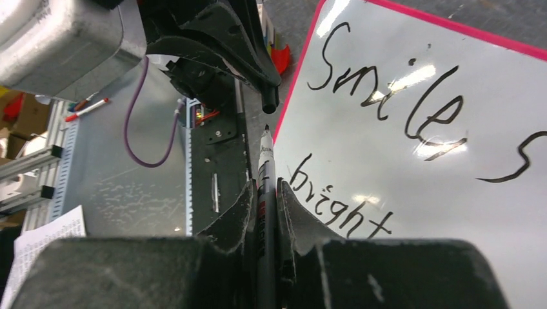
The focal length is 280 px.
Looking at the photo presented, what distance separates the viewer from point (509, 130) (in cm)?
19.9

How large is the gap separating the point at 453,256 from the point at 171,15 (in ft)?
0.448

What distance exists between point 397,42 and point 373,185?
13.5cm

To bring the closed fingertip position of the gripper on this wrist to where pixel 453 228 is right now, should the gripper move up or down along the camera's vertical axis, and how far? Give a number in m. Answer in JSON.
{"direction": "down", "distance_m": 0.046}

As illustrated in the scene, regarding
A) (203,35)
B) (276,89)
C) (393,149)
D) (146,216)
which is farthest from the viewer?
(146,216)

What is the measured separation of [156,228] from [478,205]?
1.584ft

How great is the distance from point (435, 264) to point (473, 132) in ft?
0.756

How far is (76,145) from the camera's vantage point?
0.692 meters

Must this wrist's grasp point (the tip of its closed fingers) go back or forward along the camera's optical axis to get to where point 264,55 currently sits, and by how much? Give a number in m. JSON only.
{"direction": "forward", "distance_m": 0.067}

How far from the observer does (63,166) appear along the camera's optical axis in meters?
0.681

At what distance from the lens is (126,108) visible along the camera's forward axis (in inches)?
26.33

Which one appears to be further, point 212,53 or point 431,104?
point 431,104

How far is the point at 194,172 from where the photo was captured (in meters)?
0.521

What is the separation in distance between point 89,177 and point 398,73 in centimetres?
66.1

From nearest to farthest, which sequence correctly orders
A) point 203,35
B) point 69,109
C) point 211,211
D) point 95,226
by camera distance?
point 203,35
point 211,211
point 95,226
point 69,109

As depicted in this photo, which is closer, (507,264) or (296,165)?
(507,264)

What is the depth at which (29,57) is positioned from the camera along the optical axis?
2.98 inches

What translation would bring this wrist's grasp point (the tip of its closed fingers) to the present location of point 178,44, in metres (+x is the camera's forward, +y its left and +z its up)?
(0.001, 0.049, 0.077)

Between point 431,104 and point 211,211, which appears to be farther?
point 211,211

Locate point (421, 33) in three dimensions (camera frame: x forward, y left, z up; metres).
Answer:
(0.225, -0.122, 0.100)

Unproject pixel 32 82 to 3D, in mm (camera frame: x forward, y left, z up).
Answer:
(84, 73, 22)

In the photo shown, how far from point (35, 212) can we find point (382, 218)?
0.772m

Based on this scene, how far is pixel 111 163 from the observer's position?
2.029 ft

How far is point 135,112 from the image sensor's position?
2.139ft

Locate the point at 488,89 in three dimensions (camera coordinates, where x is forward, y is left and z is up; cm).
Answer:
(20.2, -15.9, 4.8)

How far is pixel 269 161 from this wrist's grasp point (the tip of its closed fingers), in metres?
0.019

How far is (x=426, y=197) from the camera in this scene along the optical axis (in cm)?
24.9
